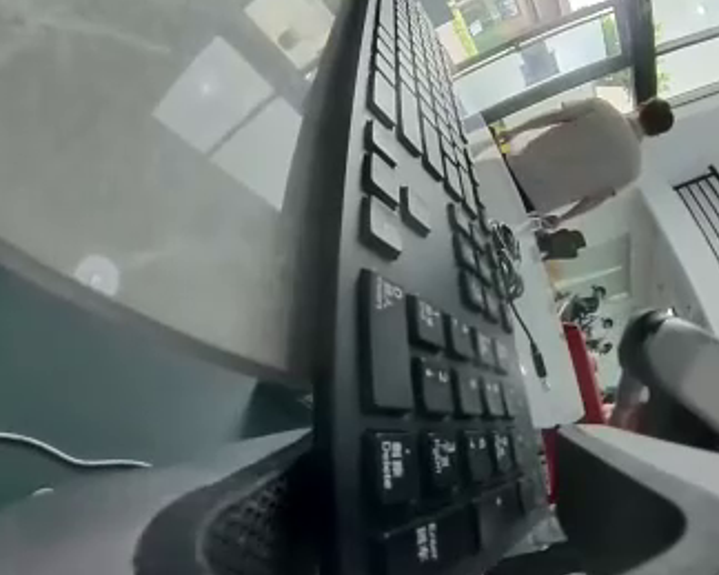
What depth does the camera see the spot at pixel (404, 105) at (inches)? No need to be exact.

approximately 6in

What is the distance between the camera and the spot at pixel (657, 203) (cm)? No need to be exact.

approximately 351cm

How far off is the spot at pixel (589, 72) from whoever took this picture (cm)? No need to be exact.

approximately 278cm

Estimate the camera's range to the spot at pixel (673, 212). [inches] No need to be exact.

approximately 131in

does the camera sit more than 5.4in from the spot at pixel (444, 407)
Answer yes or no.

no

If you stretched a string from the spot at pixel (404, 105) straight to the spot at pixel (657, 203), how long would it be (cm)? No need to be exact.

approximately 552cm

